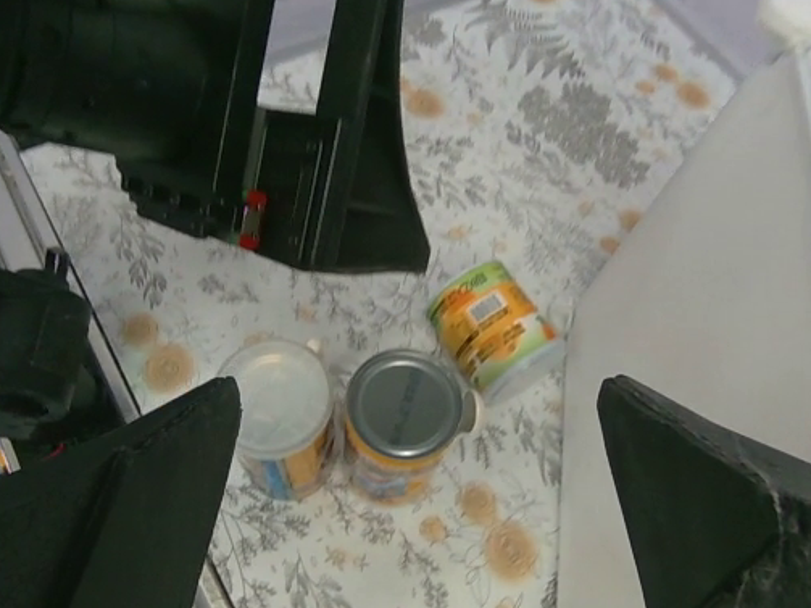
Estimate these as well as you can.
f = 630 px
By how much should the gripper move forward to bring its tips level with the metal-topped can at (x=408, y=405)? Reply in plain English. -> Counting only the direction the gripper points, the metal-topped can at (x=408, y=405) is ahead of the jaw tips by 10.0 centimetres.
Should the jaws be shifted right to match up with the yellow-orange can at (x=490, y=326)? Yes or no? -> Yes.
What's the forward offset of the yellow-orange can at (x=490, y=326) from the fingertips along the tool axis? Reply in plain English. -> The forward distance from the fingertips along the gripper's axis to the yellow-orange can at (x=490, y=326) is 20.1 centimetres.
